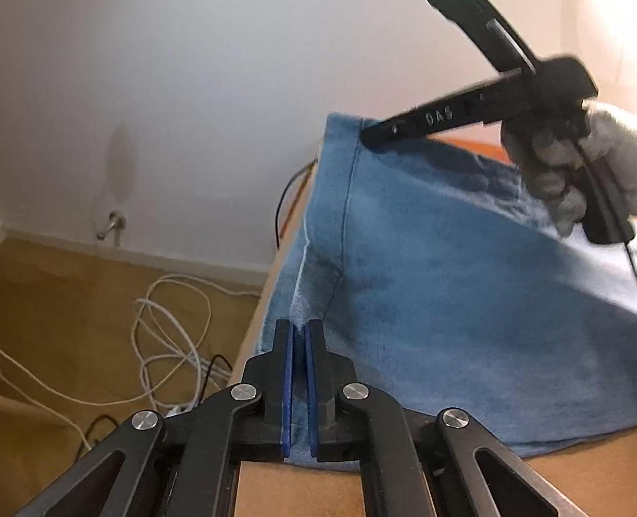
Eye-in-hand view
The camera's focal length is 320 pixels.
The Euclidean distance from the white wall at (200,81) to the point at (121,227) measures 38.4 cm.
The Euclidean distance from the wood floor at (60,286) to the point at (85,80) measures 49.6 cm.
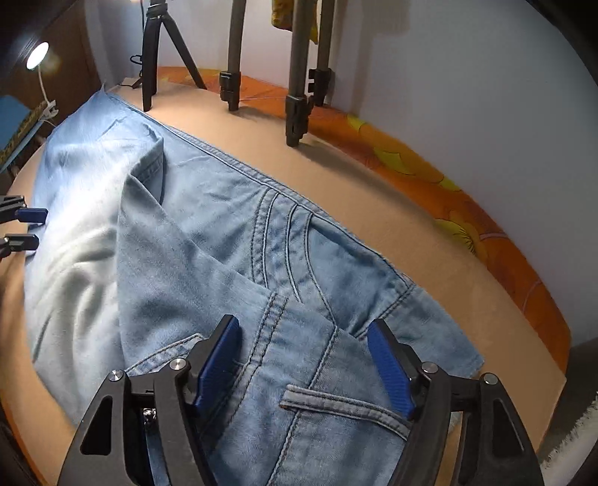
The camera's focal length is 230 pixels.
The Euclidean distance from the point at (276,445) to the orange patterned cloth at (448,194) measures 26.8 cm.
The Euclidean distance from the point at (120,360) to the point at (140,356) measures 2.0 cm.
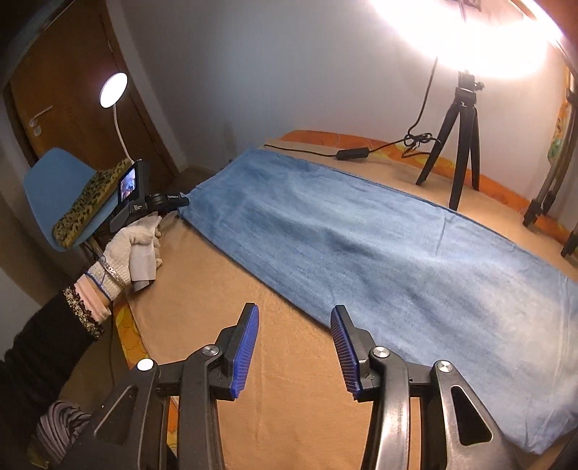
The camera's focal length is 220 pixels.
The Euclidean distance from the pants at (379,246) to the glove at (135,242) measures 35.7 cm.
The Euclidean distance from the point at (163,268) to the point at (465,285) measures 45.2 cm.
